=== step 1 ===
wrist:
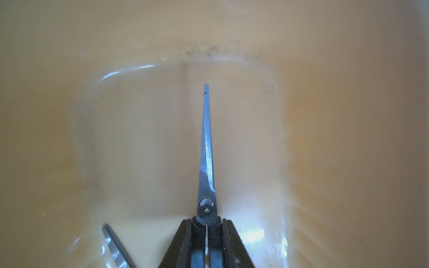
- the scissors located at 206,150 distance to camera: 92mm
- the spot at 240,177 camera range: 98mm
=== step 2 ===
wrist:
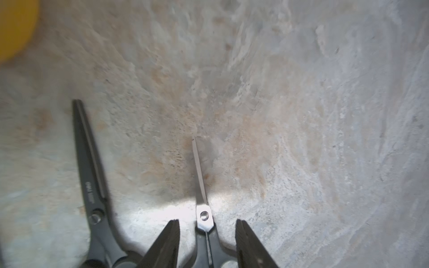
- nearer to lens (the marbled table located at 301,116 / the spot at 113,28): The spot at 113,28
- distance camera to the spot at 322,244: 149mm
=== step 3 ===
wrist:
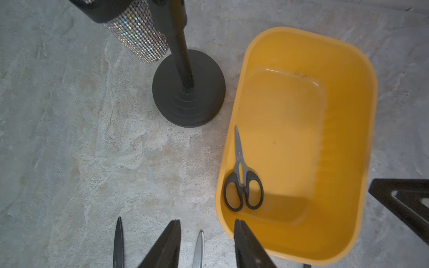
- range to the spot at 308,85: 234mm
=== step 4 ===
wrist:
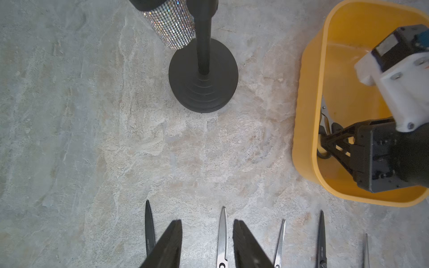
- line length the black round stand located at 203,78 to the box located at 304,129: 159mm
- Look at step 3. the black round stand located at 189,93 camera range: 214mm
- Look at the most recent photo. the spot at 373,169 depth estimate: 152mm
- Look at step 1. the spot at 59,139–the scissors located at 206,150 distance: 94mm
